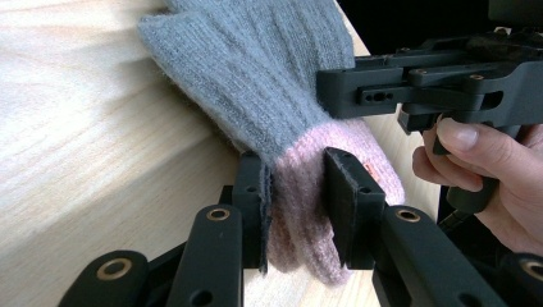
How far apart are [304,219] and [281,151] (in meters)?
0.024

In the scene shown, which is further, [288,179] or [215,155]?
[215,155]

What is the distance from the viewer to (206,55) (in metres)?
0.102

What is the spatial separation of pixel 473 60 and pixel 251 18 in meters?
0.126

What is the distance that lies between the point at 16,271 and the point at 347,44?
0.153 m

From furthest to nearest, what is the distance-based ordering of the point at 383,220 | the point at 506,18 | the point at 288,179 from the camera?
the point at 506,18, the point at 288,179, the point at 383,220

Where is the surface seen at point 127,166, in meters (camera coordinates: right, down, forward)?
(-0.053, 0.005, 0.102)

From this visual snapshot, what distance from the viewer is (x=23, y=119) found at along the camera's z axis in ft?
0.283

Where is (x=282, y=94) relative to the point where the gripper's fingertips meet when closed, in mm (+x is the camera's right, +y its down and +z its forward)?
(-5, -34, 9)

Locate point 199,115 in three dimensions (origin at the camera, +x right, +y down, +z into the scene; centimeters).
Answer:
(-3.4, -1.8, 13.0)

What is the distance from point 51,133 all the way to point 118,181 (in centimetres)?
2.5

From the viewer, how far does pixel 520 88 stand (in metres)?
0.123

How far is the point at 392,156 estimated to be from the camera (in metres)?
0.252

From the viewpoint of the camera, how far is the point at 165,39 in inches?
3.61

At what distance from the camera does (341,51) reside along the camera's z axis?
0.459ft

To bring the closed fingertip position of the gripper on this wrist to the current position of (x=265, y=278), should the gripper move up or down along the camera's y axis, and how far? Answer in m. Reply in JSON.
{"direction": "down", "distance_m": 0.048}

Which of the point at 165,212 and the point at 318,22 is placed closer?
the point at 165,212

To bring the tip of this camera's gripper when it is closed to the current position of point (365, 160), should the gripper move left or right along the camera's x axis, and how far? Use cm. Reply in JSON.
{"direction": "right", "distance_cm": 3.5}

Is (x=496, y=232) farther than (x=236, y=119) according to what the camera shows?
Yes

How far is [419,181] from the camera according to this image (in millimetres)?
273

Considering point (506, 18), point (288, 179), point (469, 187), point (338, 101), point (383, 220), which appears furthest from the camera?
point (469, 187)

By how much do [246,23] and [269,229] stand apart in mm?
96

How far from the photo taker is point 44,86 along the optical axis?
0.093 metres

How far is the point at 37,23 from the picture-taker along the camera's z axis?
0.098 m

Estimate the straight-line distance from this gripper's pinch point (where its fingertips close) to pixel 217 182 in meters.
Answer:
0.036

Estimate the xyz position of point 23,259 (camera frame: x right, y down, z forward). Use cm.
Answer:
(-6.8, 2.9, 7.6)
